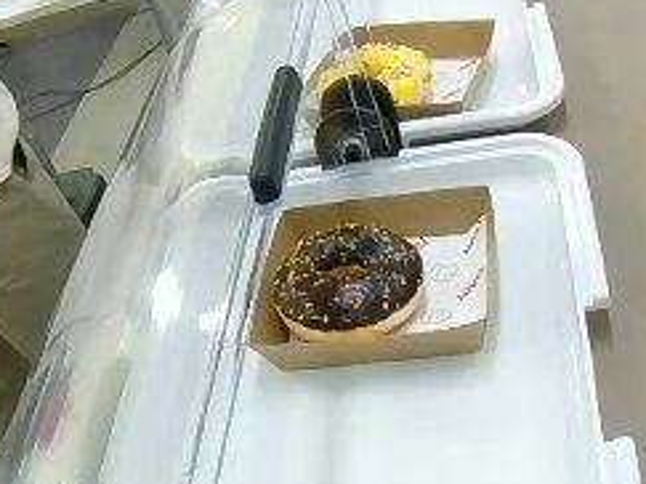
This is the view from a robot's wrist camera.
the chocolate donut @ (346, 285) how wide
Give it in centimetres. 8.8 centimetres
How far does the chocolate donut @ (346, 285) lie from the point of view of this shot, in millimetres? 573 millimetres
